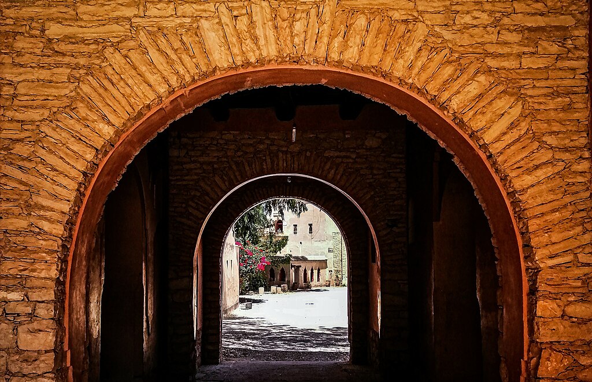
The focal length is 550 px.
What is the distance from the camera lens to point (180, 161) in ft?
25.1

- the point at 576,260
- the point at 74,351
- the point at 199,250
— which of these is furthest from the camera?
the point at 199,250

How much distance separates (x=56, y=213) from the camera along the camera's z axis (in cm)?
319

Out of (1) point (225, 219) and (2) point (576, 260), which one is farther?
(1) point (225, 219)

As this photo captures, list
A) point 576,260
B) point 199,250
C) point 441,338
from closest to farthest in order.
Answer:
point 576,260 → point 441,338 → point 199,250

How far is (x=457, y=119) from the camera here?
10.7ft

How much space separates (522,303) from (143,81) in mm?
2626

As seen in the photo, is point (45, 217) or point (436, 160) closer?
point (45, 217)

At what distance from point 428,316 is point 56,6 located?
473 cm

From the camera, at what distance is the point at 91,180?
3.29m

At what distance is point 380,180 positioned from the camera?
7.67 meters

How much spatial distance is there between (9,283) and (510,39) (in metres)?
3.27

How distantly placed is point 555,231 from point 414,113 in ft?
3.72

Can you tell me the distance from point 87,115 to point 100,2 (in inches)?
27.6

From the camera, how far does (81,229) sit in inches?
135

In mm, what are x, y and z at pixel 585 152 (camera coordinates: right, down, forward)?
(1692, -224, 3225)

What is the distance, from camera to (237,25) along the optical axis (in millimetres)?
3250

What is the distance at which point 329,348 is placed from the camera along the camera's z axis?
11.0m

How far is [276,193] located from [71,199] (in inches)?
239

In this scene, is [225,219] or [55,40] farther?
[225,219]

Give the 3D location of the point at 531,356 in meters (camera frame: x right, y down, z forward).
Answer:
(1.38, 0.97, 3.24)

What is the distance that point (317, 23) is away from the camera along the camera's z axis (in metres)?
3.24

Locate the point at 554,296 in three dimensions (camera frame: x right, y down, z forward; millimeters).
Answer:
(1496, 607, 3195)
